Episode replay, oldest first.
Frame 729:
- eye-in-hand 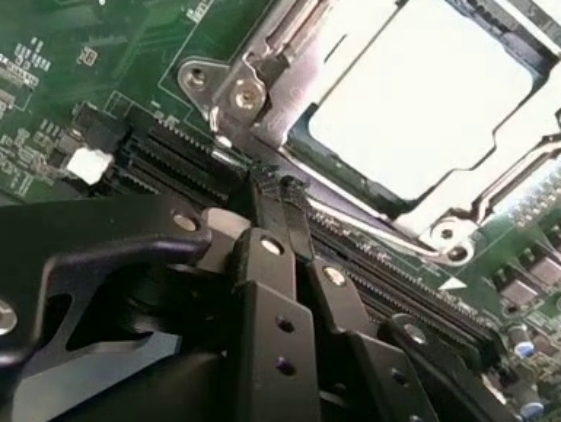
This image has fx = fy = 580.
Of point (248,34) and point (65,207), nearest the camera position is point (65,207).
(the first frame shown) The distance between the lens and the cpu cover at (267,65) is 141 millimeters.
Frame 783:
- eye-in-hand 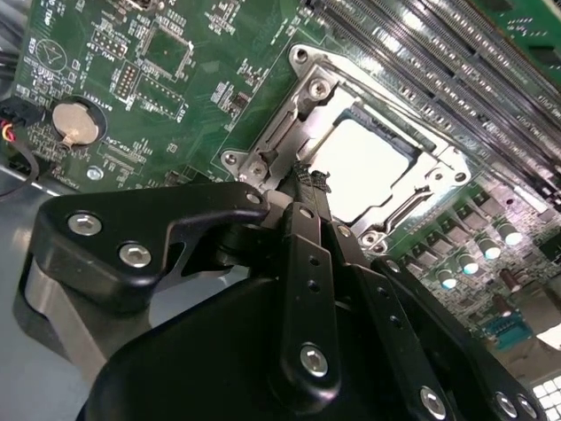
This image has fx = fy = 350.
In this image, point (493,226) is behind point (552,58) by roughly 64 millimeters.
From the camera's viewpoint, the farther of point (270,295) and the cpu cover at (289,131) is the cpu cover at (289,131).
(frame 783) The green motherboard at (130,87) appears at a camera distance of 149 millimeters.
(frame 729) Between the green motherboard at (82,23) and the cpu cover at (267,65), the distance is 46 millimeters.
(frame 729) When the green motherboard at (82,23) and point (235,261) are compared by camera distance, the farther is the green motherboard at (82,23).
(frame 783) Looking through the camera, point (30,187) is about 168 millimeters away.
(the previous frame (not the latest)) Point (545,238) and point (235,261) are 108 millimeters apart.
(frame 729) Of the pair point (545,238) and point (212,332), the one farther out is point (545,238).
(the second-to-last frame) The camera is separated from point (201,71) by 148 millimeters.
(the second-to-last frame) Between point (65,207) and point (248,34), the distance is 70 millimeters.
